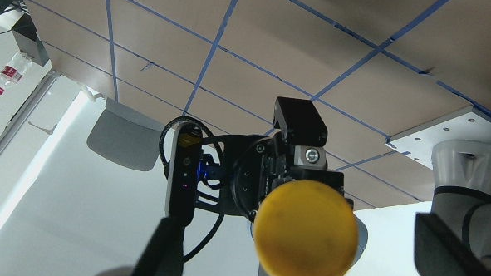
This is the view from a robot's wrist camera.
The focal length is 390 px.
For the next grasp on the yellow button, shift left or shift right?

For the yellow button, it's right.

wrist camera: gripper needs up or down to point at the yellow button?

Go down.

Still short of the yellow button after the jaws advance 5cm straight ahead? Answer yes or no.

yes

